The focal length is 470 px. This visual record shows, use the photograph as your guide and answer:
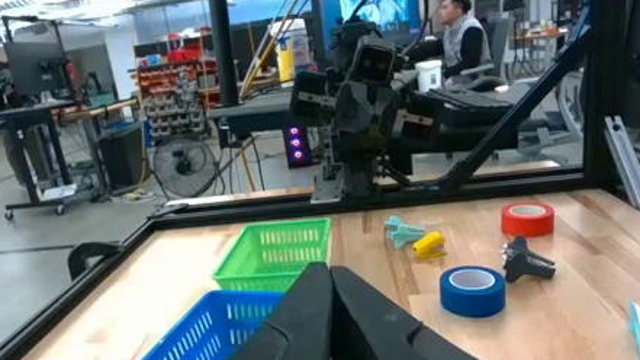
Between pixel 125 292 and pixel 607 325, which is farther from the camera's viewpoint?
pixel 125 292

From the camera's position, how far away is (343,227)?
54.9 cm

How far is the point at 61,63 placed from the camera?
11.785ft

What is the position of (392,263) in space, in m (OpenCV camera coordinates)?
(0.070, 0.081, 0.458)

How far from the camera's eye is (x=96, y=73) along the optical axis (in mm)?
3858

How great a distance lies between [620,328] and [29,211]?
3.760 meters

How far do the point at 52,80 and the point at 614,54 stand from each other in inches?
151.46

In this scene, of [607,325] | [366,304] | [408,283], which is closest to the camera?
[366,304]

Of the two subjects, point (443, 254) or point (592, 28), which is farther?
point (592, 28)

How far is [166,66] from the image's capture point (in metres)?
3.304

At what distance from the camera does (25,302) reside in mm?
2073

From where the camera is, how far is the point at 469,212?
21.32 inches

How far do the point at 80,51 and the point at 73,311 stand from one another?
393.7 cm

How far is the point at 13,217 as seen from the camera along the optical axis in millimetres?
3185

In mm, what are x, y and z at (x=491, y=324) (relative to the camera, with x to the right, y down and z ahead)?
(128, 109, 358)

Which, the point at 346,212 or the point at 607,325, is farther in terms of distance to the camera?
the point at 346,212

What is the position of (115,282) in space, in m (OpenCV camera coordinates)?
(-0.232, 0.116, 0.511)

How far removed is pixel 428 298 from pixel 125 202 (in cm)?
304.4

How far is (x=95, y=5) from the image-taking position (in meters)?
3.775

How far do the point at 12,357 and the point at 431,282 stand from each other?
1.281 feet

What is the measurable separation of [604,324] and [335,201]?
350 millimetres

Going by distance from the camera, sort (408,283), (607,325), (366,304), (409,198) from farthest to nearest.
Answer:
(409,198) → (408,283) → (607,325) → (366,304)

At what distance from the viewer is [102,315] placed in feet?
1.468
